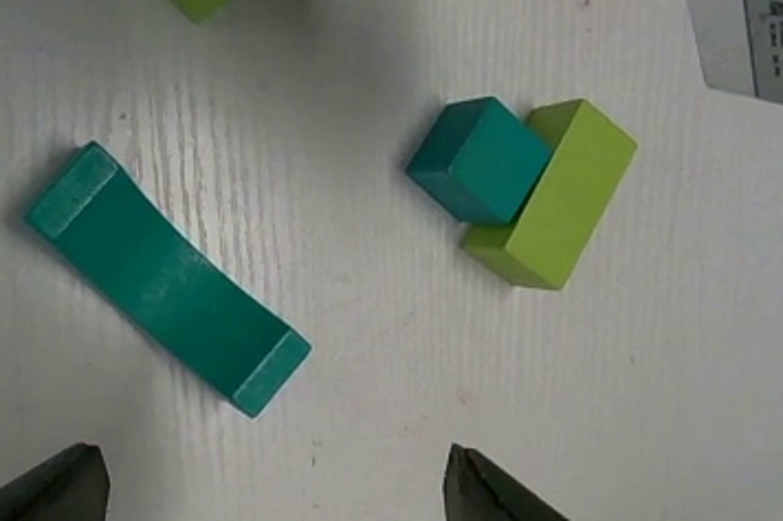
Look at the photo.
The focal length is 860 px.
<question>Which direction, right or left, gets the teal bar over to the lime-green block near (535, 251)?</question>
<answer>right</answer>
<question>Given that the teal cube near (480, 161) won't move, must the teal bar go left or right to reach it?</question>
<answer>right</answer>
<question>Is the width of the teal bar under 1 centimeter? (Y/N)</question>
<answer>N</answer>
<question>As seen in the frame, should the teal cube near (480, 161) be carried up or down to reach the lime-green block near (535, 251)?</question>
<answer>down</answer>
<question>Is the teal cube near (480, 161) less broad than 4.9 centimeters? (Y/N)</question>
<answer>Y</answer>
